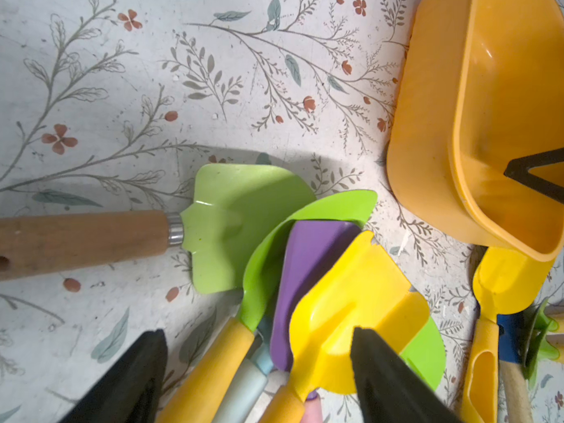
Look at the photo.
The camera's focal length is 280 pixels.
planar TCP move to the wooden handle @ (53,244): 8cm to the left, 2cm up.
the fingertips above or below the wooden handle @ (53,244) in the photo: Below.
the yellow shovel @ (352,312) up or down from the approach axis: Down.
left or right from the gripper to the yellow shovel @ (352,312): Right.
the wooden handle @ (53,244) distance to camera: 11cm.
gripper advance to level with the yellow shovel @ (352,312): 5cm.
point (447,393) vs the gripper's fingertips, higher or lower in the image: Lower.
